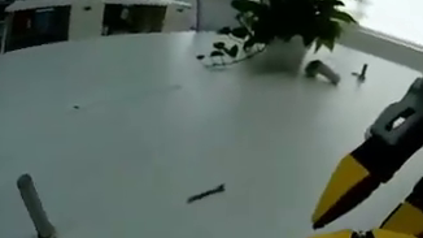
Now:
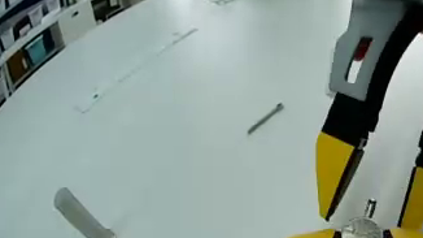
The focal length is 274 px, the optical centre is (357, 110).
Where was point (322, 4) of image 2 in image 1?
[303, 98]
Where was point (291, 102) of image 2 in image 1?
[235, 185]
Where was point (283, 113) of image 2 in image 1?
[224, 194]
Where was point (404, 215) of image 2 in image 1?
out of view
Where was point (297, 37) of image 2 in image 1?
[264, 125]
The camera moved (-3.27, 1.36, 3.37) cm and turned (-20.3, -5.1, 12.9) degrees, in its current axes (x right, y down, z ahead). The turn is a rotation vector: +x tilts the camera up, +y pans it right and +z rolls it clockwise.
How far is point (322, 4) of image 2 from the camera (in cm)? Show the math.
In image 1: (303, 98)
Lens distortion: too large to triangulate
Depth ≈ 58.4 cm
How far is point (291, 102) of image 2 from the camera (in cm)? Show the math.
In image 1: (235, 185)
Lens distortion: too large to triangulate
Depth ≈ 29.7 cm
